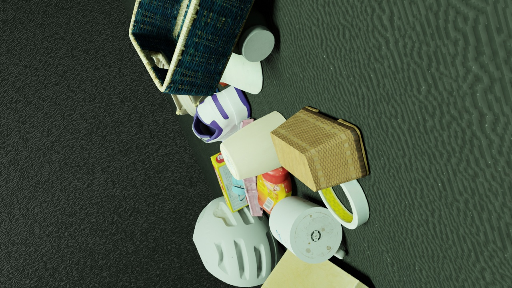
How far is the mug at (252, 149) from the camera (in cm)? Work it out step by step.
Endpoints: (220, 152), (286, 119)
Actual size ≈ 11.7 cm
Apparent size = √((286 − 220)² + (152 − 119)²) = 74 px
Focal length ≈ 370 px
Depth = focal length × actual size / apparent size = 370 × 11.7 / 74 = 58.5 cm
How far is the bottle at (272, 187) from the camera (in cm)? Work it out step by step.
Endpoints: (269, 171), (269, 214)
Actual size ≈ 7.8 cm
Apparent size = 214 − 171 = 43 px
Depth = focal length × actual size / apparent size = 370 × 7.8 / 43 = 67.1 cm
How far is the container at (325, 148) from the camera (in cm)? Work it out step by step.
Endpoints: (278, 159), (360, 133)
Actual size ≈ 9.9 cm
Apparent size = √((360 − 278)² + (159 − 133)²) = 86 px
Depth = focal length × actual size / apparent size = 370 × 9.9 / 86 = 42.6 cm
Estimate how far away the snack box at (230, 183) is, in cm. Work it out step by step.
Endpoints: (220, 153), (240, 209)
Actual size ≈ 15.5 cm
Apparent size = √((240 − 220)² + (209 − 153)²) = 59 px
Depth = focal length × actual size / apparent size = 370 × 15.5 / 59 = 97.2 cm
